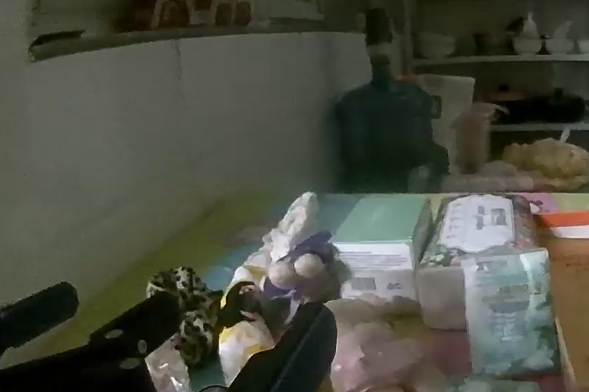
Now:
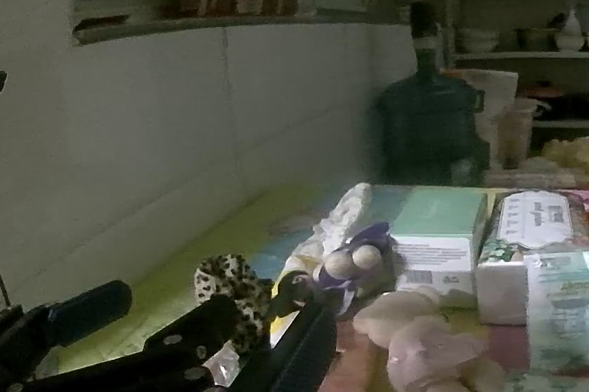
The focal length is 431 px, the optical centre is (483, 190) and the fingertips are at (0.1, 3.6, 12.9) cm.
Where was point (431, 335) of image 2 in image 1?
[372, 342]
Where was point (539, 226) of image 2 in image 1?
[481, 230]
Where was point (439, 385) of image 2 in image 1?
out of view
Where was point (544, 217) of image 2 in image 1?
[486, 221]
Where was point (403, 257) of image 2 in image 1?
[347, 265]
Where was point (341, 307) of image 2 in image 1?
[288, 316]
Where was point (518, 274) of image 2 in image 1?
[456, 279]
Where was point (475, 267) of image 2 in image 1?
[415, 273]
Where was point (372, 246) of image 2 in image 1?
[314, 255]
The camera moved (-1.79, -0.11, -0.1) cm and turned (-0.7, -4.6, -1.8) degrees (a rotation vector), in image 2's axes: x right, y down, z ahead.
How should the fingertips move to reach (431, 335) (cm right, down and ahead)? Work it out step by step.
Match in image 1: (372, 342)
Lens distortion: too large to triangulate
Depth by eye ≈ 23.4 cm
Right of the camera ≈ -3.0 cm
Down from the camera ≈ 8.3 cm
From the fingertips = (right, down, depth) − fingertips = (-3.0, 8.3, 23.4) − (0.1, 3.6, 12.9) = (-3.1, 4.7, 10.5) cm
Between the fingers? no
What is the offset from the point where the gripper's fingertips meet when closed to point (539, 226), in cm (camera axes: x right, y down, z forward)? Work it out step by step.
Match in image 1: (481, 230)
Lens distortion: small
With the camera's turn undone = (481, 230) rotated by (0.7, 4.6, 1.8) degrees = (514, 225)
Parallax in x = 514 − 539 = -25 px
Pixels from centre = 514 − 483 = 31 px
Depth = (focal length × move right − pixels from centre × move ahead) ÷ parallax = (431 × (-1.79) − 31 × (-0.1)) ÷ (-25) = (-771.49 − (-3.1)) ÷ (-25) = -768.39 ÷ (-25) = 30.7 cm
Right of the camera = (x − centre x) × depth ÷ focal length = (539 − 483) × 30.7 ÷ 431 = 4.0 cm
Down from the camera = (y − centre y) × depth ÷ focal length = (226 − 190) × 30.7 ÷ 431 = 2.6 cm
From the fingertips = (right, down, depth) − fingertips = (4.0, 2.6, 30.7) − (0.1, 3.6, 12.9) = (3.9, -1.0, 17.8) cm
Between the fingers? no
